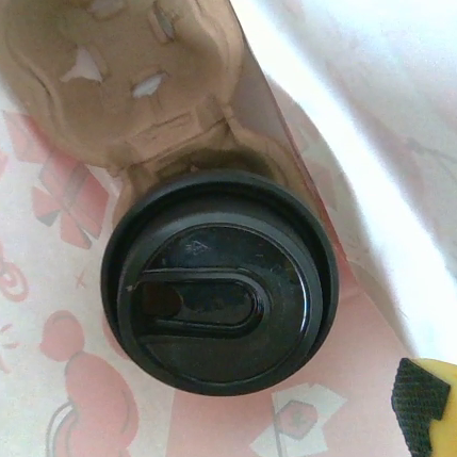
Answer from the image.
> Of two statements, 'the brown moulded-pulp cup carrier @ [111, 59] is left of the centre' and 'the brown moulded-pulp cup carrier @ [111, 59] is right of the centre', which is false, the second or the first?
the second
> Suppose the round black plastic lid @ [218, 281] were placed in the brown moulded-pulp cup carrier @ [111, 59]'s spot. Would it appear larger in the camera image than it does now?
no
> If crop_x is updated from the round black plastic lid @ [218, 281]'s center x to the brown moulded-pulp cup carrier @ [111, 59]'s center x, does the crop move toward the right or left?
left
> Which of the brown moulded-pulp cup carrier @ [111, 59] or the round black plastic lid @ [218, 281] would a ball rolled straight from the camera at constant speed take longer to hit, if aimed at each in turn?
the brown moulded-pulp cup carrier
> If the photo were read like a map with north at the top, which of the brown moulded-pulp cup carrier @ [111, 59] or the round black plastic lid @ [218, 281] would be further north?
the brown moulded-pulp cup carrier
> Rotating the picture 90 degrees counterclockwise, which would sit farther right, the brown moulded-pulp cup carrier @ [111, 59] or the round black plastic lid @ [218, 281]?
the round black plastic lid
